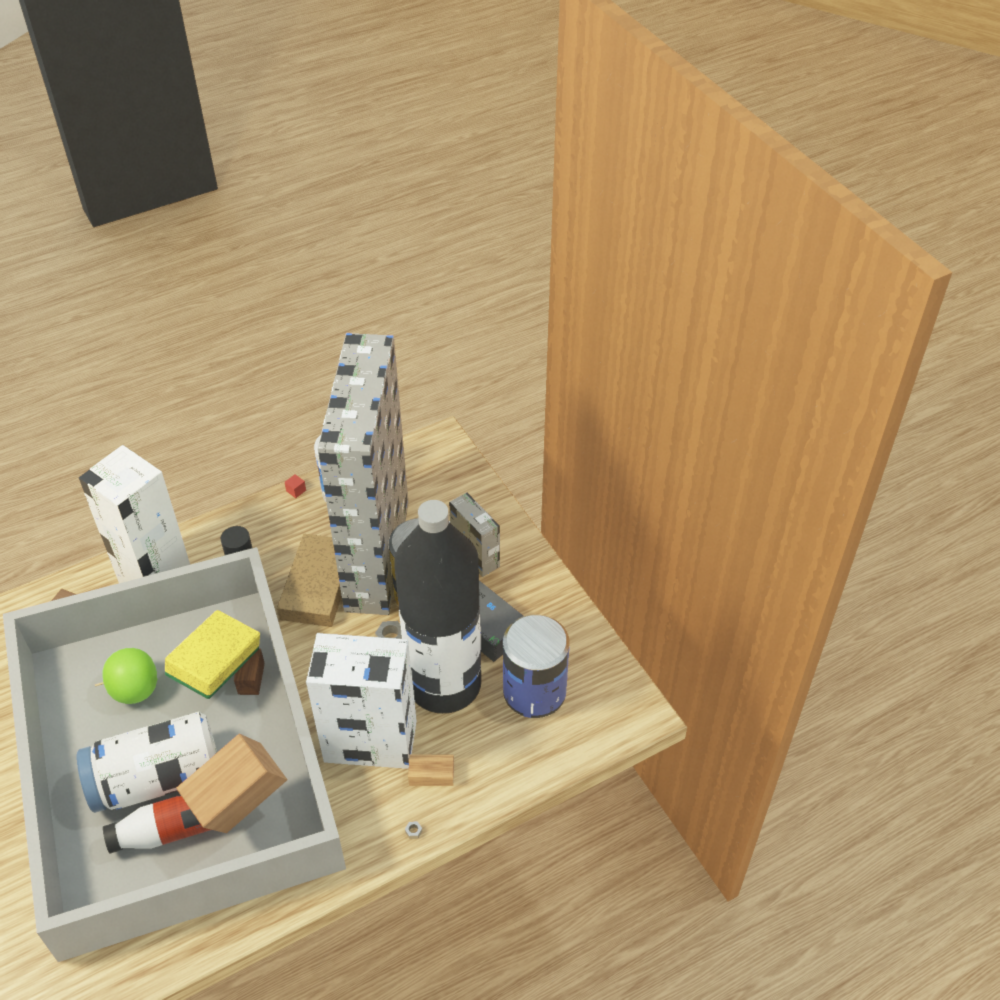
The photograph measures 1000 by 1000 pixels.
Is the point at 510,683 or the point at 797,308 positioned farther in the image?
the point at 510,683

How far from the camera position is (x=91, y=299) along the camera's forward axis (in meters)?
2.941

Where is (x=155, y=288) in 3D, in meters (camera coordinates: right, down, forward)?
(-0.822, -0.504, 2.967)

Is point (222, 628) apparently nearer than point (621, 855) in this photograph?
Yes

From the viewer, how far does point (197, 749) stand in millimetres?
1332

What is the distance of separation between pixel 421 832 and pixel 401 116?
100.29 inches

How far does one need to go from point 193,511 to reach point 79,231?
1018mm

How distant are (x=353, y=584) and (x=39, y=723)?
39.1 cm

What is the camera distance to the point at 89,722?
4.706 ft

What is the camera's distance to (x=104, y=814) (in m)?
1.359

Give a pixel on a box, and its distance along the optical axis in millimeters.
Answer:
[312,584], 1536 millimeters

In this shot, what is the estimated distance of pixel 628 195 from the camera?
141.9 centimetres

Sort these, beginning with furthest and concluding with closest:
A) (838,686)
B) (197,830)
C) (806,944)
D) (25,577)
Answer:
(25,577) > (838,686) > (806,944) > (197,830)

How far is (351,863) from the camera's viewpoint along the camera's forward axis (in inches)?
52.14

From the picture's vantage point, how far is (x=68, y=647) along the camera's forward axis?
1.503 meters

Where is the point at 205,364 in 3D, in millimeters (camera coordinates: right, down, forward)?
(-661, -304, 2793)

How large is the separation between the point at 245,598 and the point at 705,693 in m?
0.655

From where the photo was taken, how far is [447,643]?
4.389ft
